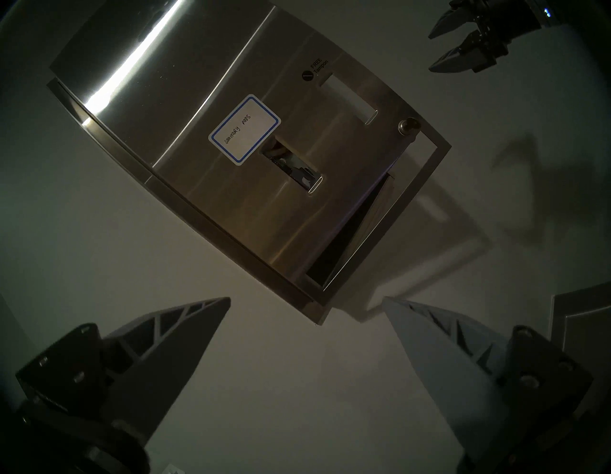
the spot at (x=352, y=199) vs the spot at (x=426, y=392) nearer	The spot at (x=352, y=199)
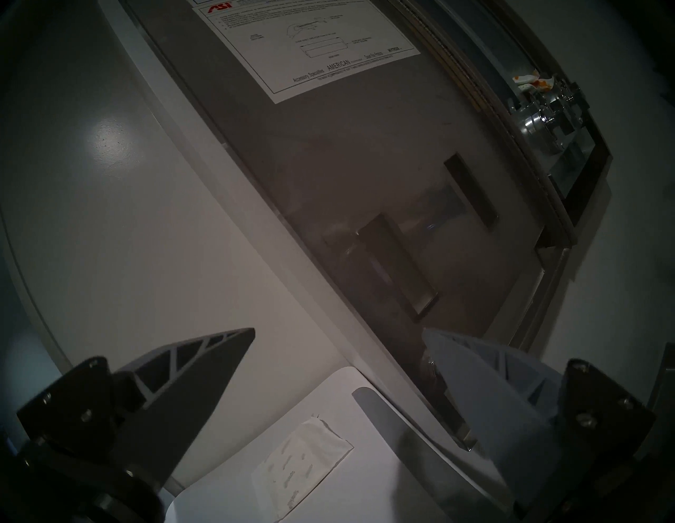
the spot at (x=229, y=276) vs the spot at (x=288, y=214) nearer	The spot at (x=288, y=214)
